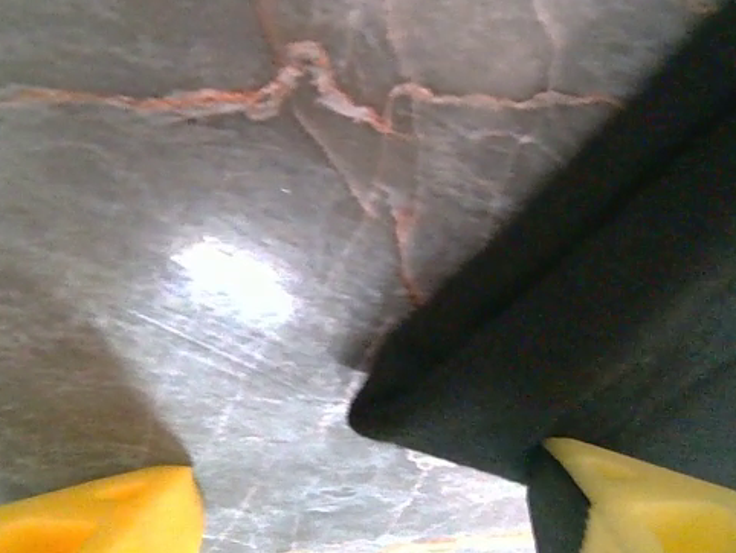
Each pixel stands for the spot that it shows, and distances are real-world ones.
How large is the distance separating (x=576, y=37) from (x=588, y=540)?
0.191ft

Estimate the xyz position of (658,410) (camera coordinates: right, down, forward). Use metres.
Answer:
(0.051, 0.023, 0.107)

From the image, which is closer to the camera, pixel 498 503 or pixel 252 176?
pixel 252 176

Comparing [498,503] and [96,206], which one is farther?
[498,503]

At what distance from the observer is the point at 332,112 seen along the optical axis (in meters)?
0.061

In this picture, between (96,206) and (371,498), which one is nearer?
(96,206)

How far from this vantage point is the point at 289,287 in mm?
73

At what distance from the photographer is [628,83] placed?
0.228ft

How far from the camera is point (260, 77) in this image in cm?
5.6

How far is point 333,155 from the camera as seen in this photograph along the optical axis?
0.209 feet

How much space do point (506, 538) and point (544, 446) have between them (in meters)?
0.057

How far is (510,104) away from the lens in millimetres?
67

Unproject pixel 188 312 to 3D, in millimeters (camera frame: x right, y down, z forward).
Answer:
(-21, 4, 71)

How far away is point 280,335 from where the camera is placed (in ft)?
0.255

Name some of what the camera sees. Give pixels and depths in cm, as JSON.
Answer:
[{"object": "shirt", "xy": [668, 278], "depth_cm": 8.6}]

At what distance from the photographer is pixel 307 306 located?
7.6 cm

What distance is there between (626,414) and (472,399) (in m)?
0.032
